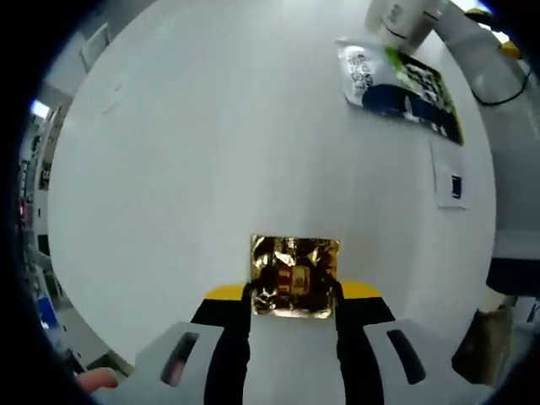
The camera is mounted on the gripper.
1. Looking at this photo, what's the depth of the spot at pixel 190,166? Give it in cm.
About 12.7 centimeters
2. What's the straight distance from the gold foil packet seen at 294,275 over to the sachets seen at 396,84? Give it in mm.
About 199 millimeters
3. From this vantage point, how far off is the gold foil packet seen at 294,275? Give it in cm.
About 11.9 centimeters
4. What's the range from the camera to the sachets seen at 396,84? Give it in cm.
About 12.1 centimeters
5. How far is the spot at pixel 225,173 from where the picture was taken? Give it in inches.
About 5.0 inches
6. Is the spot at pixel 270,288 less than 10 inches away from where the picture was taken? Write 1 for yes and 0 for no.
1
